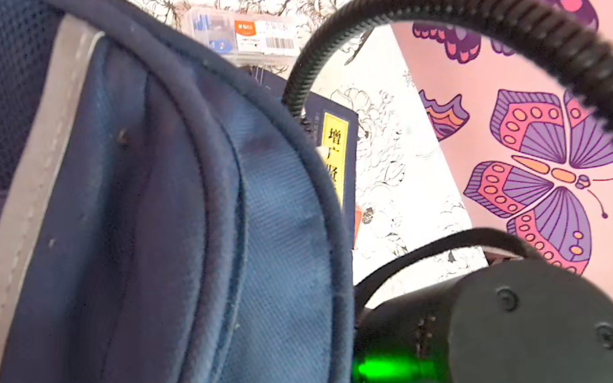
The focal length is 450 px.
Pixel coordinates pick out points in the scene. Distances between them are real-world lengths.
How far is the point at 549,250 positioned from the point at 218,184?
2.327ft

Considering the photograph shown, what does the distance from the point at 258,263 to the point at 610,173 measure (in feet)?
2.075

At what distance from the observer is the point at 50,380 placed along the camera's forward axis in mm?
93

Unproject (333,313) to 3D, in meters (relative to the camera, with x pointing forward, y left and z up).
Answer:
(0.110, -0.005, -0.026)

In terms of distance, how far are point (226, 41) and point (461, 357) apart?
0.332m

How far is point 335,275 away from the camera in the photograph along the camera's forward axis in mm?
110

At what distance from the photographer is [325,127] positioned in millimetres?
475

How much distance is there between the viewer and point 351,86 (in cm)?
54.9

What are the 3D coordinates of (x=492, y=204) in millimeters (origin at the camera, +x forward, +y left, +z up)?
(728, -235, -19)

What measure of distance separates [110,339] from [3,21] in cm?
7.1

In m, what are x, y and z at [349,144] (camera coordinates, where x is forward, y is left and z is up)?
(0.493, -0.037, 0.044)

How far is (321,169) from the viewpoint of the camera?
0.108 meters

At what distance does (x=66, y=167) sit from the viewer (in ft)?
0.293

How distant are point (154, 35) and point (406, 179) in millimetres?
523

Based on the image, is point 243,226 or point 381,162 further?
point 381,162

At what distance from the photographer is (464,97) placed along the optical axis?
0.680 m

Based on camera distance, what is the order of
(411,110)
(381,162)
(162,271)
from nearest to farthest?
(162,271)
(381,162)
(411,110)

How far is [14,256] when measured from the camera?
8.9 centimetres

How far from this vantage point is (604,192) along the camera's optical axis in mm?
651

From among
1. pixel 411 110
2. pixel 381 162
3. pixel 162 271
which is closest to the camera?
pixel 162 271
